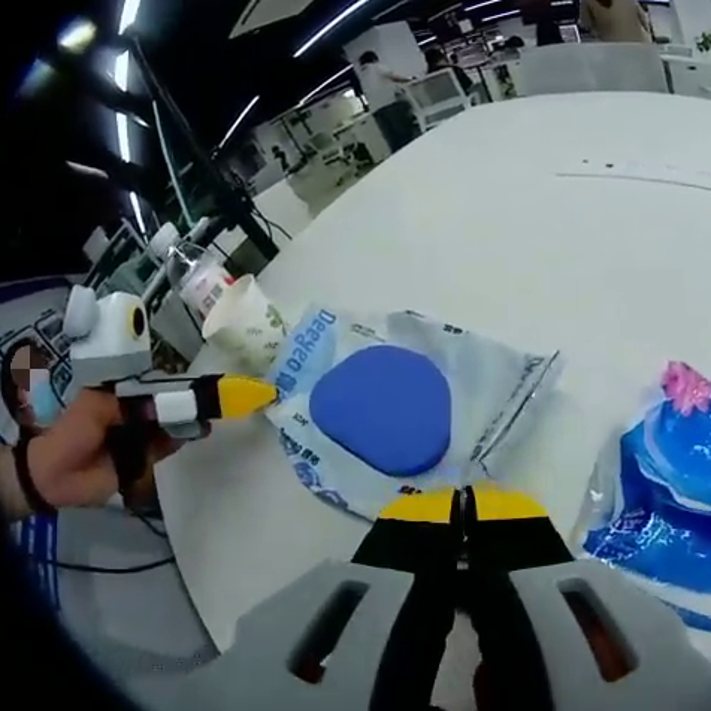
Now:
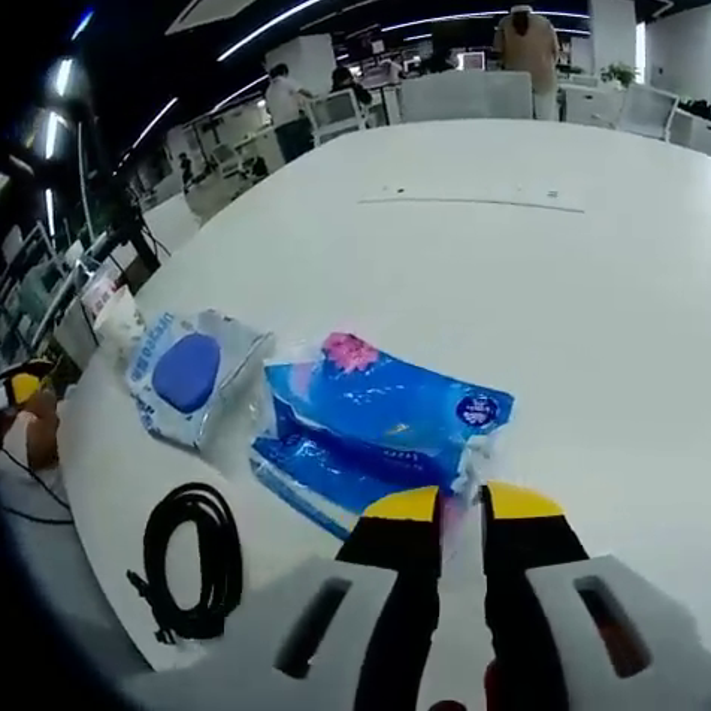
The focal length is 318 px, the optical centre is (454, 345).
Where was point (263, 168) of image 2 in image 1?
[365, 152]
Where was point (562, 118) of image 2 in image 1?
[671, 91]
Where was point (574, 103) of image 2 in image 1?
[679, 75]
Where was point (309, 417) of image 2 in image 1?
[704, 504]
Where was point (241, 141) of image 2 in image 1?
[337, 128]
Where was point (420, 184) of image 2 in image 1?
[628, 161]
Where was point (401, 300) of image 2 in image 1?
[708, 316]
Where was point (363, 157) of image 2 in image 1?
[522, 127]
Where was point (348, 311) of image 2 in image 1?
[649, 326]
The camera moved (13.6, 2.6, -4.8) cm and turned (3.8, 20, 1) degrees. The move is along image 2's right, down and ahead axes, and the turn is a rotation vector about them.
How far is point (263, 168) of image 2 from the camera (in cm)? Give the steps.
In image 1: (365, 152)
Lens distortion: too large to triangulate
Estimated depth ~ 320.8 cm
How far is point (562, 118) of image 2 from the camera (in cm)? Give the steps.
In image 1: (671, 91)
Lens distortion: too large to triangulate
Estimated depth ~ 216.3 cm
